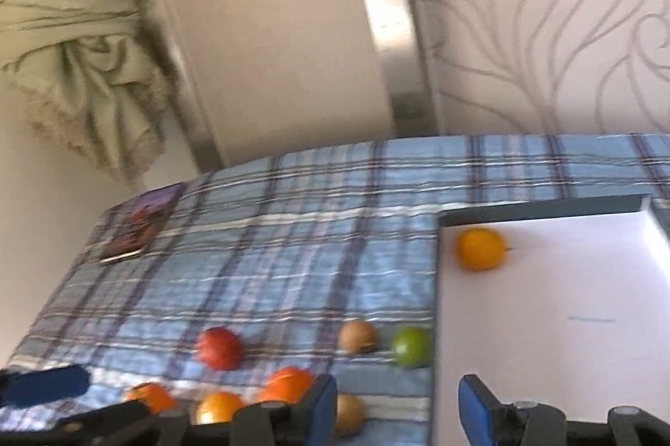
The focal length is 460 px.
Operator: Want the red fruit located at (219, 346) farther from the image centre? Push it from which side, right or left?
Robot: right
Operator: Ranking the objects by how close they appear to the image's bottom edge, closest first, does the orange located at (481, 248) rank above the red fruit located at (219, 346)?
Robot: no
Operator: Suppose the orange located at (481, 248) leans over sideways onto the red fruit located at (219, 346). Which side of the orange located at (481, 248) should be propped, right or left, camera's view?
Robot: left
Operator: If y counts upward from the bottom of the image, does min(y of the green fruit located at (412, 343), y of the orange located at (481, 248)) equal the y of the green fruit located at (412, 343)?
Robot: yes
